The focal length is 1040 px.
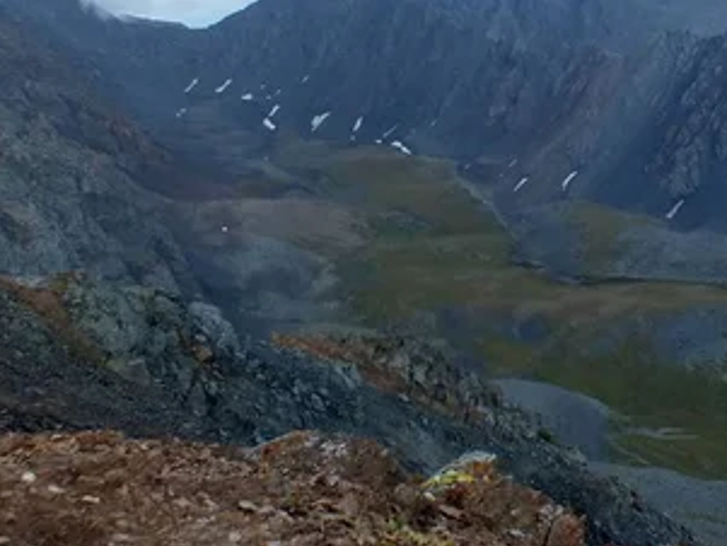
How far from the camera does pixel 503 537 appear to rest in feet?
69.9

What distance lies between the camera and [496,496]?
87.6 ft

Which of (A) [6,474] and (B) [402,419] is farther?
(B) [402,419]

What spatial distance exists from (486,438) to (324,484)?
4575cm

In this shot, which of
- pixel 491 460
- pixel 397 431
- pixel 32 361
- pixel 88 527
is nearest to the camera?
pixel 88 527

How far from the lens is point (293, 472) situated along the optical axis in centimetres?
2339

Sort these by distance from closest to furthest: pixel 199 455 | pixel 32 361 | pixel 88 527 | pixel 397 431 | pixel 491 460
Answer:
pixel 88 527 < pixel 199 455 < pixel 491 460 < pixel 32 361 < pixel 397 431

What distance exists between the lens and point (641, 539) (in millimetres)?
58621

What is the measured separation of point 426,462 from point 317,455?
1217 inches

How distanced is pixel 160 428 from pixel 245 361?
1302cm

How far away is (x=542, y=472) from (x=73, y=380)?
99.8 feet

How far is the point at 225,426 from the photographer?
4724cm

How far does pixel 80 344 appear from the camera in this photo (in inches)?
1842

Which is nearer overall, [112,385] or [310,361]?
[112,385]

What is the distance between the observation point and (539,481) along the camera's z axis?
5928 cm

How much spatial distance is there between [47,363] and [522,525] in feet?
74.9

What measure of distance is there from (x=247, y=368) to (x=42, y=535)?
37.9 meters

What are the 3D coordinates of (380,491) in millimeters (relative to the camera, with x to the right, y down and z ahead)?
(382, 4398, 21432)

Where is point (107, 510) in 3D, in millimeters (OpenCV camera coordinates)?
(-4093, 3827, 17655)

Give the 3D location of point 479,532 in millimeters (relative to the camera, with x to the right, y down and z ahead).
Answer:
(2346, 5170, 21046)

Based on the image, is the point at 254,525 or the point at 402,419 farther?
the point at 402,419

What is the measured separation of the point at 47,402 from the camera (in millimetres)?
36515

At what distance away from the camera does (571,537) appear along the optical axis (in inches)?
1076
